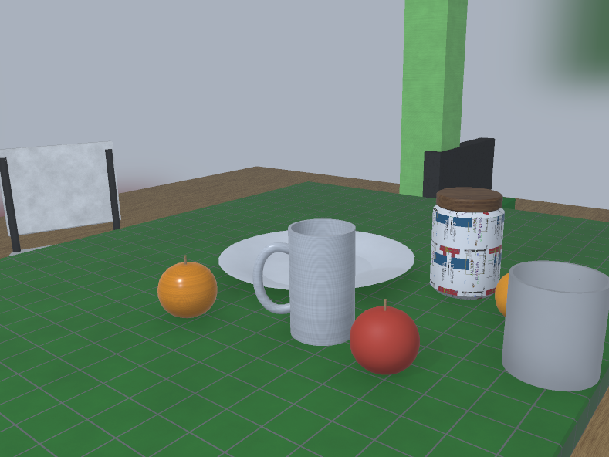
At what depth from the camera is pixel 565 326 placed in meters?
0.465

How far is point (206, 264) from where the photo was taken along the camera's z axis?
31.90 inches

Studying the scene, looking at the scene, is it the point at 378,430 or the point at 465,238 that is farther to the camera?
the point at 465,238

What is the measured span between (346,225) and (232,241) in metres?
0.371

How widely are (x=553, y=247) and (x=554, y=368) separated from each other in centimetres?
42.6

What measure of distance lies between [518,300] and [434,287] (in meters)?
0.205

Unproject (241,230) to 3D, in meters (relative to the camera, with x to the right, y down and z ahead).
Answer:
(-0.107, 0.003, 0.979)

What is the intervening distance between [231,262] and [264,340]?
204 mm

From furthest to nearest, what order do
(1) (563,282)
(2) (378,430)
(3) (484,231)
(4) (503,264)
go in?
(4) (503,264) > (3) (484,231) > (1) (563,282) > (2) (378,430)

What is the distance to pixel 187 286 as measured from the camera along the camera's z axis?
1.984ft

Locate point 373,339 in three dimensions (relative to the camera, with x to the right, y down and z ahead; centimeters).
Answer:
(5.8, 9.4, 48.5)

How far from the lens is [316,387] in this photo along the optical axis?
1.612 feet

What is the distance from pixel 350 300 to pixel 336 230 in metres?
0.076

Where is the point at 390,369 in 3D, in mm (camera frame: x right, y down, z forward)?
(73, 120, 489)

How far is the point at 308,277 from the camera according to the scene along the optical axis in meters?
0.550

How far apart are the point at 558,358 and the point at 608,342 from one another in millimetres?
126

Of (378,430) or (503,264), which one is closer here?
(378,430)

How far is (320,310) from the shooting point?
21.88 inches

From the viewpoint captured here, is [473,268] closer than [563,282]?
No

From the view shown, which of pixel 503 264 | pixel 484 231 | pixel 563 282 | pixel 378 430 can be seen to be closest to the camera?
pixel 378 430

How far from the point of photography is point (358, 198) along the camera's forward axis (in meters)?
1.202

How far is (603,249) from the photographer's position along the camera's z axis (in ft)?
2.770

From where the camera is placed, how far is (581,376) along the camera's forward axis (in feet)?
1.565
